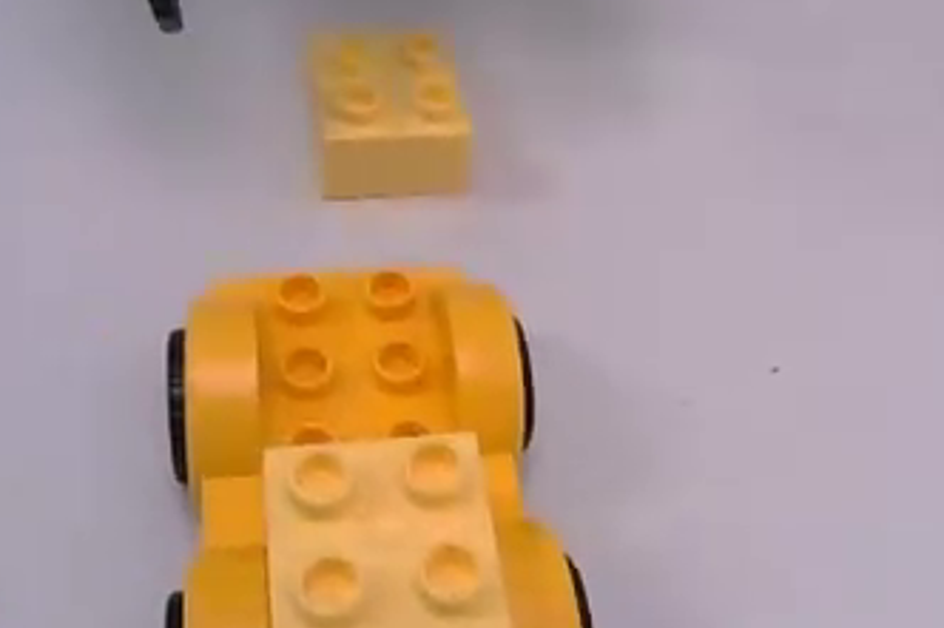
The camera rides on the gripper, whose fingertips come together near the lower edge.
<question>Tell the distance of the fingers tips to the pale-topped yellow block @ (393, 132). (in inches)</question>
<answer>roughly 6.1 inches</answer>
